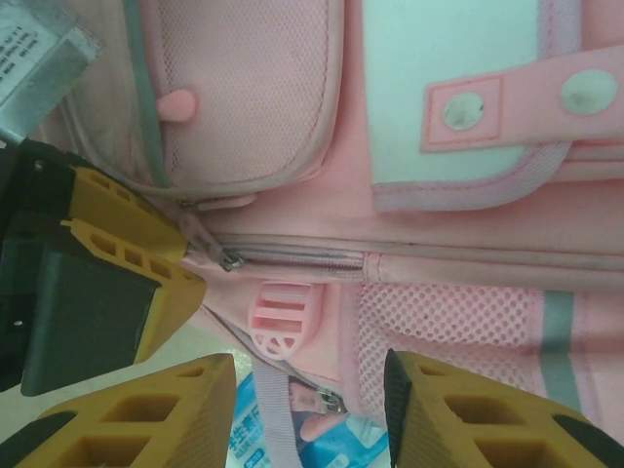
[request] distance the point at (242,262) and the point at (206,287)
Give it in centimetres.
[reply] 1.8 cm
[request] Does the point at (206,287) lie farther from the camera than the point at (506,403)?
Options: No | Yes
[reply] Yes
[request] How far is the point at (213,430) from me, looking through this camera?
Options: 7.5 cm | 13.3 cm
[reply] 7.5 cm
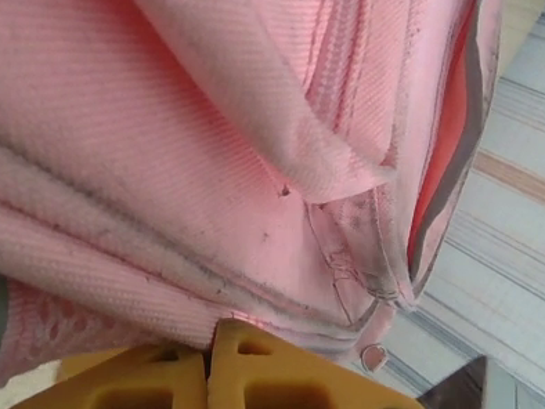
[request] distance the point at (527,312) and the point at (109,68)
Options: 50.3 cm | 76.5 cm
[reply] 76.5 cm
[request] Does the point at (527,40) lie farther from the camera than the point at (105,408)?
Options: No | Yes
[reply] Yes
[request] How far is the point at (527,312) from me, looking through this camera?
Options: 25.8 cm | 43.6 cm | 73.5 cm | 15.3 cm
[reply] 73.5 cm
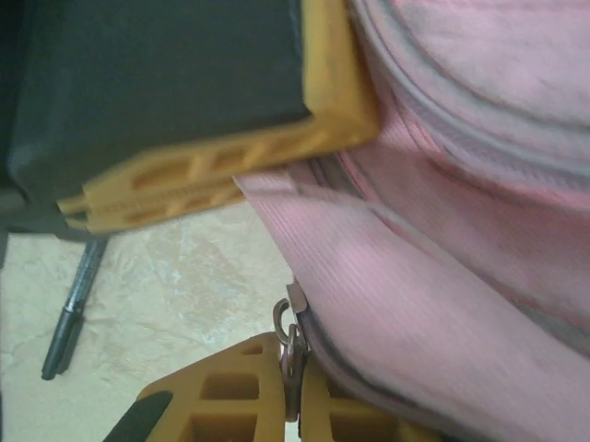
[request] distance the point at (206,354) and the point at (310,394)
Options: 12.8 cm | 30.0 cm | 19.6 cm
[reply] 12.8 cm
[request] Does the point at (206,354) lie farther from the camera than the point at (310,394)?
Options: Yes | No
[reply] Yes
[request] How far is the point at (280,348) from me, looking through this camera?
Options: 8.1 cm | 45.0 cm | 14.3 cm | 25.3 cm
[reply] 8.1 cm
